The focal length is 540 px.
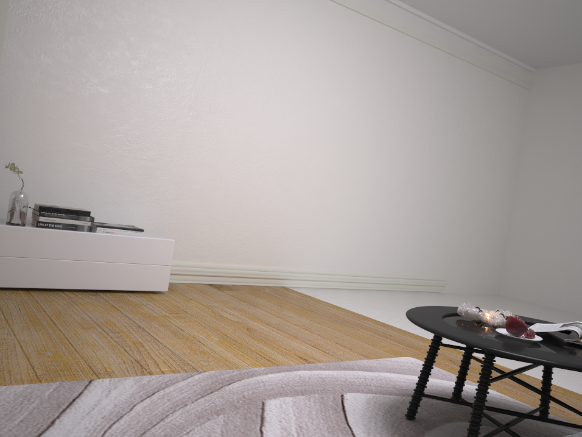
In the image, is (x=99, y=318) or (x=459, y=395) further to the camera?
(x=99, y=318)

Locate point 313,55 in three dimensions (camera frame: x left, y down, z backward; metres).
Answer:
(-0.22, -1.61, -5.34)

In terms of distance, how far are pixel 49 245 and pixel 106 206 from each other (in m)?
0.76

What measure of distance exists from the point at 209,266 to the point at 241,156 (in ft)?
3.43

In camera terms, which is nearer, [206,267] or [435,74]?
[206,267]

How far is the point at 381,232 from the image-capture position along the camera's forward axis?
240 inches

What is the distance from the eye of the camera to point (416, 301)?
18.8 ft

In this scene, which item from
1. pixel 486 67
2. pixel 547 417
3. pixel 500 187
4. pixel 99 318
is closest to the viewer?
pixel 547 417

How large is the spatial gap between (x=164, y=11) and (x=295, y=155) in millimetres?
1752

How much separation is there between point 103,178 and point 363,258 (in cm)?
291

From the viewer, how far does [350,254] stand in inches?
231

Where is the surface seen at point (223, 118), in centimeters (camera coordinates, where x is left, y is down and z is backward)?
(60, -90, -487)

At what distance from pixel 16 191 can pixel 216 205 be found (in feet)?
5.63

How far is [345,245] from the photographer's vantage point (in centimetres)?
581

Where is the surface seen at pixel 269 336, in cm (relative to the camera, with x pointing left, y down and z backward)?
(13, 72, -329)

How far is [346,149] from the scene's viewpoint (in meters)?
5.69

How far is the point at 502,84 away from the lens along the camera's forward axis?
7069mm

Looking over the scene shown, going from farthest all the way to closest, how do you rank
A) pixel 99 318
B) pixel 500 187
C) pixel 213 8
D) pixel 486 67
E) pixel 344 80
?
pixel 500 187, pixel 486 67, pixel 344 80, pixel 213 8, pixel 99 318

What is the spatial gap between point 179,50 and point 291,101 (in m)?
1.19

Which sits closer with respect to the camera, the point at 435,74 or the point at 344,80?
the point at 344,80

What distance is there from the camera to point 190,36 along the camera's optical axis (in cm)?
463

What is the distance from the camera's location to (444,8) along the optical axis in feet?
19.2

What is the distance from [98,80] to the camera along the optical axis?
4.26 metres
